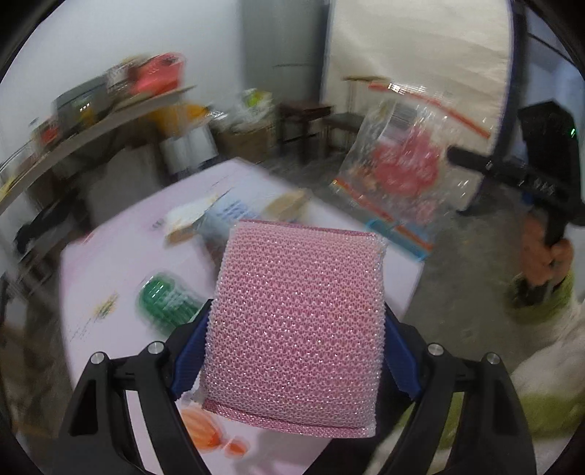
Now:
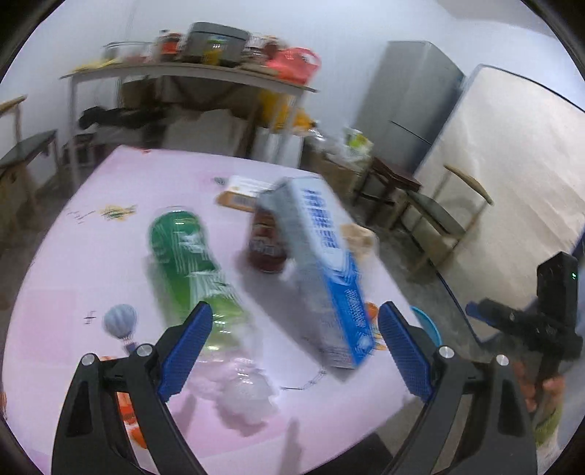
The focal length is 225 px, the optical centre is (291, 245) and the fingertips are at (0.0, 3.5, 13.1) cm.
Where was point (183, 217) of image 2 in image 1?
[158, 282]
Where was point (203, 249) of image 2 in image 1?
[186, 295]
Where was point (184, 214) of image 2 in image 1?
[156, 278]
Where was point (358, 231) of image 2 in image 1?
[288, 199]
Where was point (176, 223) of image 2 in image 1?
[156, 291]
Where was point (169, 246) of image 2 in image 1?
[163, 309]
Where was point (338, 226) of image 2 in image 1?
[269, 207]
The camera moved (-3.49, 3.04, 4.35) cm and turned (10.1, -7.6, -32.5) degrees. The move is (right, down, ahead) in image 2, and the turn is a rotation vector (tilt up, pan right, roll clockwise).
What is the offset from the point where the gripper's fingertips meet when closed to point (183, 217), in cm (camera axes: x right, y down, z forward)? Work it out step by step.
Same point in image 1: (158, 282)
Lens distortion: too large to triangulate
Depth ≈ 22.4 cm
Right of the camera ≈ -11.8 cm
Down from the camera ≈ -3.0 cm
From the fingertips = (right, down, depth) − fingertips = (-11.8, -3.0, 22.4) − (0.0, 3.5, 13.1) = (-11.8, -6.5, 9.3) cm
Between the fingers? no
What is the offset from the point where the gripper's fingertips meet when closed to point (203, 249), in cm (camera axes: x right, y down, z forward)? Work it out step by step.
Same point in image 1: (186, 295)
Lens distortion: too large to triangulate
Depth ≈ 21.3 cm
Right of the camera ≈ -8.9 cm
Down from the camera ≈ 0.4 cm
From the fingertips = (right, down, depth) − fingertips = (-8.9, 0.4, 21.3) − (0.0, 3.5, 13.1) = (-8.9, -3.1, 8.2) cm
Between the fingers? no
